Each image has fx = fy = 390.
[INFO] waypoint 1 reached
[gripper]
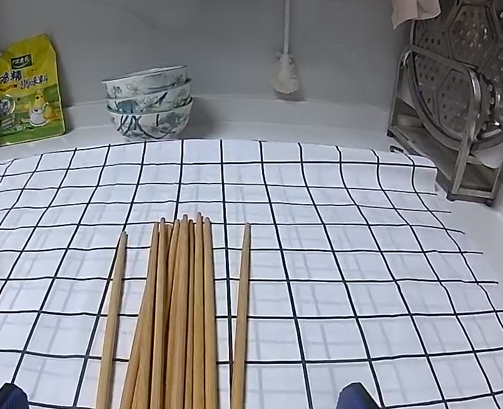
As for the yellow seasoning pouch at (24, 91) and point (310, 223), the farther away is the yellow seasoning pouch at (24, 91).
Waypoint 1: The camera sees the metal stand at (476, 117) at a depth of 40 centimeters.
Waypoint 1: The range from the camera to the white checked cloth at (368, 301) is 28 centimeters.
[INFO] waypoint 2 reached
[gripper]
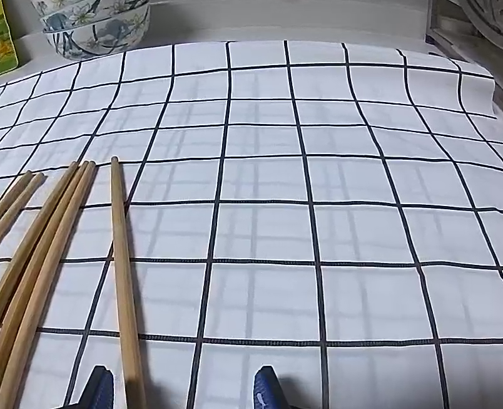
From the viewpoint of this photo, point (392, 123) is 25 centimeters away.
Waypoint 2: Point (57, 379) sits 12 centimeters from the camera.
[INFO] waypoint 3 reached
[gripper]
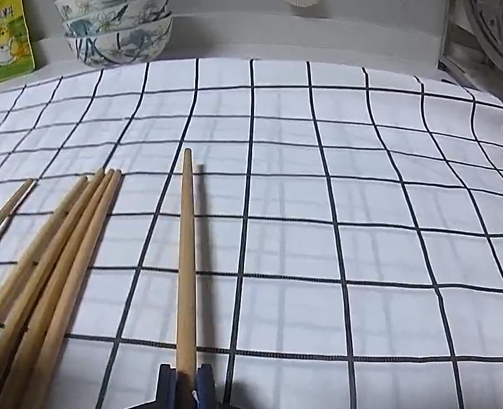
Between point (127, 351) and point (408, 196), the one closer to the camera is point (127, 351).
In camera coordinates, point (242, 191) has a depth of 22 centimeters.
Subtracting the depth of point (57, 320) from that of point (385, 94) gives 15 centimeters.
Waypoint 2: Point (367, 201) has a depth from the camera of 19 centimeters.
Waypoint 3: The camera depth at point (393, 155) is 25 centimeters.
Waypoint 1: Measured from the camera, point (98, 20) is 52 centimeters away.
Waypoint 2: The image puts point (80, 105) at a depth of 29 centimeters.
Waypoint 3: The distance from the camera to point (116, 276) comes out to 17 centimeters.
